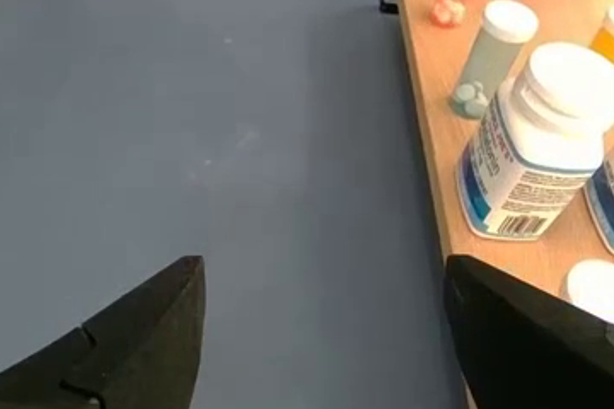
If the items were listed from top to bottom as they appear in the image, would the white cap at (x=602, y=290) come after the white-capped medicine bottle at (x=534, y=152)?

Yes

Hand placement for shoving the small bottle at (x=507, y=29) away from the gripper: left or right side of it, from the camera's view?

Left

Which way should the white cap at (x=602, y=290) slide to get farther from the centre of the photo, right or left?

Right

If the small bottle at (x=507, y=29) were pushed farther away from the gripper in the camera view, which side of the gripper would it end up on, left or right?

Right

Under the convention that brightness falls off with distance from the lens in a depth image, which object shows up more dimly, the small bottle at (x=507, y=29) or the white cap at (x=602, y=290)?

The small bottle

